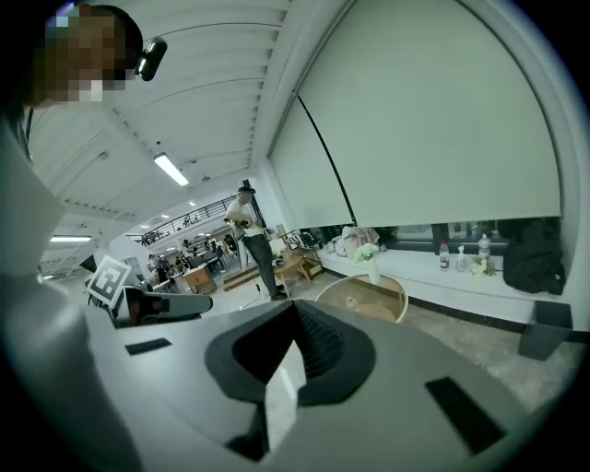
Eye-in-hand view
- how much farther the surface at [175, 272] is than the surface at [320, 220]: 1.35 m
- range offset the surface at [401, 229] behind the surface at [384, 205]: 0.17 m
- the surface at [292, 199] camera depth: 2.84 m
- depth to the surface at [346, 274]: 1.81 m
